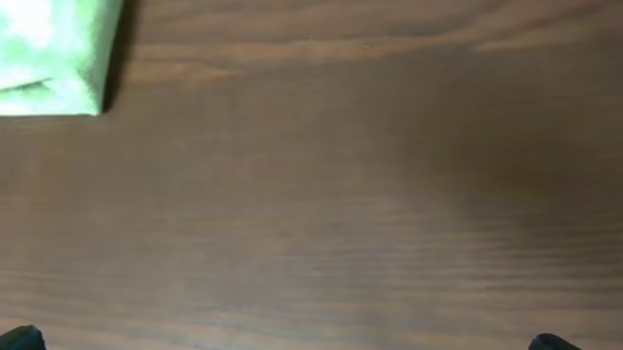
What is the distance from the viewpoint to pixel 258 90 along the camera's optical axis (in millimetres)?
321

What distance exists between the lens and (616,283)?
0.816 ft

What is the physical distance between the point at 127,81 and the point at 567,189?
28.6 cm

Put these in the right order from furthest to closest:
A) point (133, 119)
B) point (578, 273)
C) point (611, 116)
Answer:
point (133, 119), point (611, 116), point (578, 273)

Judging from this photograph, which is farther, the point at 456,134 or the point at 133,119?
the point at 133,119

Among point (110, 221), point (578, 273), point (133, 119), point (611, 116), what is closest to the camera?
point (578, 273)

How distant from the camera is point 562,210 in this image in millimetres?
264

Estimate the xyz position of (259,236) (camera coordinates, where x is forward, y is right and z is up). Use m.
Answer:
(0.291, -0.031, -0.037)

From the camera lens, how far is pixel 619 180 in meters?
0.263

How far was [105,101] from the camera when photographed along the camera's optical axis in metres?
0.343

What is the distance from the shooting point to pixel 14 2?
13.20 inches

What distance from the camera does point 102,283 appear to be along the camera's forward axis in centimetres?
30.1

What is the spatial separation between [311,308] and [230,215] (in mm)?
74

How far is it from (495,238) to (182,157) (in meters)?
0.194

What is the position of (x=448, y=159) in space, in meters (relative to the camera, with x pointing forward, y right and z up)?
(0.284, 0.077, 0.009)

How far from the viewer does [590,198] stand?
0.863ft

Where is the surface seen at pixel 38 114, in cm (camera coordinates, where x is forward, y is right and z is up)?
(35.1, -20.0, 4.4)

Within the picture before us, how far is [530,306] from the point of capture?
9.95 inches

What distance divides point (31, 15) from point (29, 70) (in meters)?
0.047

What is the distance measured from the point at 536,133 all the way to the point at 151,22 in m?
0.267

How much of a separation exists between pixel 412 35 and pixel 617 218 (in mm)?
153

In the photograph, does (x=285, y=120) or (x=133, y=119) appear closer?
(x=285, y=120)

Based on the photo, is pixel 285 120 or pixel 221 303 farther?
pixel 285 120
